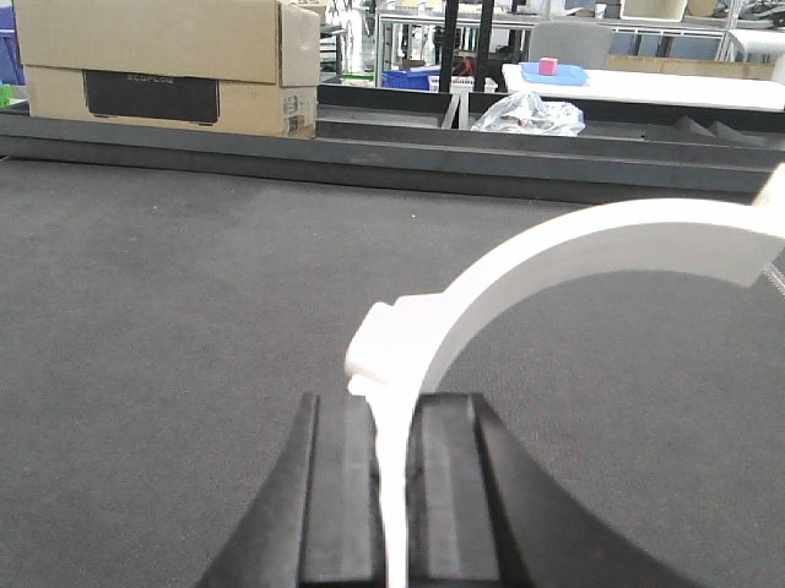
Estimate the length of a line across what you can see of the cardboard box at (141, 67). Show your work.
Actual span ≈ 50.9 cm
Edges: (26, 67), (318, 67)
Span in the image = 318 - 26 = 292 px
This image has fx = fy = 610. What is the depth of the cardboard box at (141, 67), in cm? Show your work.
Distance from the camera = focal length * actual span / span in the image = 610 * 50.9 / 292 = 106.3 cm
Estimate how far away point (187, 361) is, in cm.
60.7
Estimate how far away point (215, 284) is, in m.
0.75
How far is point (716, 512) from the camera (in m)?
0.46
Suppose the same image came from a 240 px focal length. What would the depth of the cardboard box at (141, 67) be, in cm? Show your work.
Distance from the camera = focal length * actual span / span in the image = 240 * 50.9 / 292 = 41.8 cm
